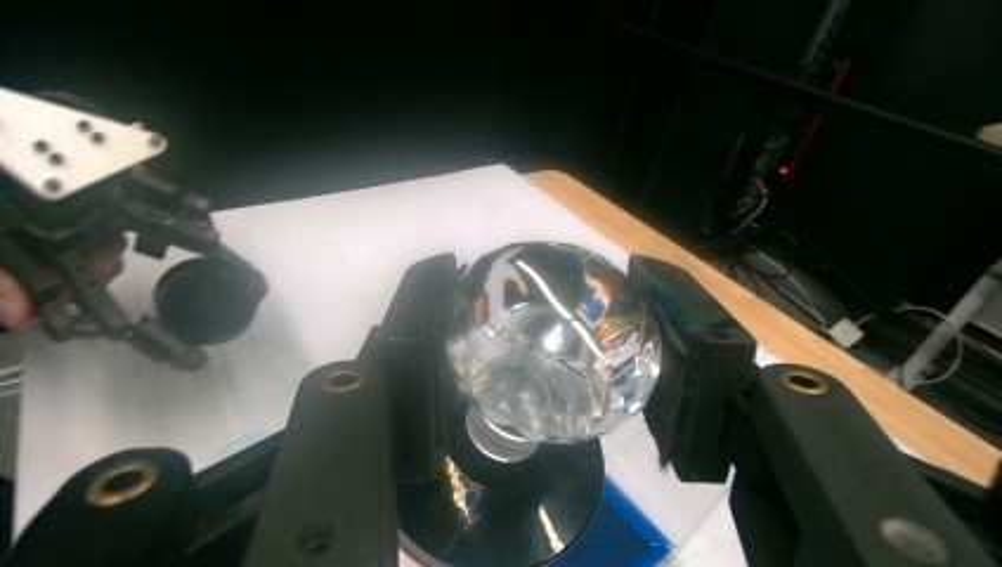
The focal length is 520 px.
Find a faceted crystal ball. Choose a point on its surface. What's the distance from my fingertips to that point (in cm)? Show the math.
Where the fingertips would meet: pixel (540, 313), depth ~ 11.2 cm
Faceted crystal ball: pixel (554, 398), depth ~ 8.0 cm
Forward = object depth - fingertip depth = 8.0 - 11.2 = -3.2 cm
Right of the fingertips ~ 0.0 cm
Down from the fingertips ~ 1.1 cm
Straight-line distance = sqrt(forward**2 + right**2 + down**2) = sqrt((-3.2)**2 + 0.0**2 + 1.1**2) = 3.4 cm
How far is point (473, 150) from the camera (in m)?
1.246
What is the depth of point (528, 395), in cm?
8.0
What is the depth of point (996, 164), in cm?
82.1
